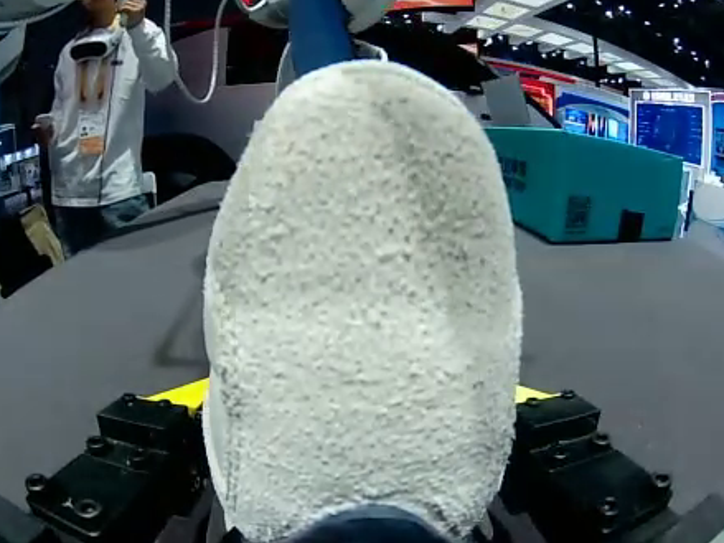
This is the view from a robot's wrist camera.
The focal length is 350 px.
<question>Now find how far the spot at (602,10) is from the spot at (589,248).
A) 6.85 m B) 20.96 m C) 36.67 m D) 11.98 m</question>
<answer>A</answer>
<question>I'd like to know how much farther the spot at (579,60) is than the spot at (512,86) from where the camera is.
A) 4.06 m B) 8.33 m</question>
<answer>A</answer>
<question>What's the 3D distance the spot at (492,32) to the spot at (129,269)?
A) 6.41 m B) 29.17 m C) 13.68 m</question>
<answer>A</answer>
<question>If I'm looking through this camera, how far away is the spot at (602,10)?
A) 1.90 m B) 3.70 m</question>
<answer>B</answer>
